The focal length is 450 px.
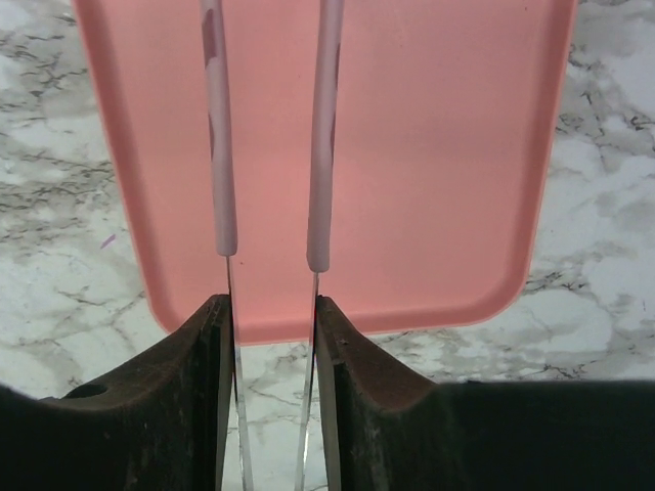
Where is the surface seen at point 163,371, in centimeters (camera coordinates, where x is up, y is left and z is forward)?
(-2.4, 3.1, 8.0)

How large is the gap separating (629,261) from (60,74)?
0.340m

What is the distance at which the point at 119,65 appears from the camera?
0.201 meters

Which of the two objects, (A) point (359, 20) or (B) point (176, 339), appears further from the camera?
(A) point (359, 20)

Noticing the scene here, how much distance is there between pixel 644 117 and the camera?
0.817 ft

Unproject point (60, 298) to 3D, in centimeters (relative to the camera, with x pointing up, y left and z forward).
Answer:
(-3.2, 16.1, 25.4)

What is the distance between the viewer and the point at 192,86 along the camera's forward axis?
0.210 m

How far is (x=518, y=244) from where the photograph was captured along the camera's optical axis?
26.7 centimetres

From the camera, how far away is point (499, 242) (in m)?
0.268

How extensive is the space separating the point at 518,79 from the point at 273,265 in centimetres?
16.0

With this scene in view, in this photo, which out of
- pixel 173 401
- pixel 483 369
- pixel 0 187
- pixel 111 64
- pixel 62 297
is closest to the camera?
pixel 173 401

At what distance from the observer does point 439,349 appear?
0.998ft

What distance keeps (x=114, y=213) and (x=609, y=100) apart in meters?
0.270

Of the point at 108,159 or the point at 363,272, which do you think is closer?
the point at 108,159

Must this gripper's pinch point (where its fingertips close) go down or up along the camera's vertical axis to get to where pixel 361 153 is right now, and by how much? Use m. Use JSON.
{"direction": "up", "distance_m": 0.068}

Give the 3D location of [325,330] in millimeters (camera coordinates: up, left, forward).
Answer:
(-21, 1, 108)

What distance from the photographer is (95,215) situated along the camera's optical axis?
23.5 cm

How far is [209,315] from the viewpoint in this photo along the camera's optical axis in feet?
0.389

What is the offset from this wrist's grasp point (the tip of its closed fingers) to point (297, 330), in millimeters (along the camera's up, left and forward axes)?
(-34, 1, 129)

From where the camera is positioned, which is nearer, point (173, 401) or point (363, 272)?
point (173, 401)

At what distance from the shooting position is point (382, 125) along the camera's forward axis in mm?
231

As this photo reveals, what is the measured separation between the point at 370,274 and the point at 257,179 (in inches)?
3.49

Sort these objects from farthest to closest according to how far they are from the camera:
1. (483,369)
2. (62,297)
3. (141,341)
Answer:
1. (483,369)
2. (141,341)
3. (62,297)

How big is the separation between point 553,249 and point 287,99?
0.183 metres

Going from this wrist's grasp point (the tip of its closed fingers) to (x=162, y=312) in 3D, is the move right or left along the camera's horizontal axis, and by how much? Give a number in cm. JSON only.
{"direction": "left", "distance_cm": 8.1}

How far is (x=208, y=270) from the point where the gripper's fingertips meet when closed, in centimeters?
11.9

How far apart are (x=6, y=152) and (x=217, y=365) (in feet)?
0.632
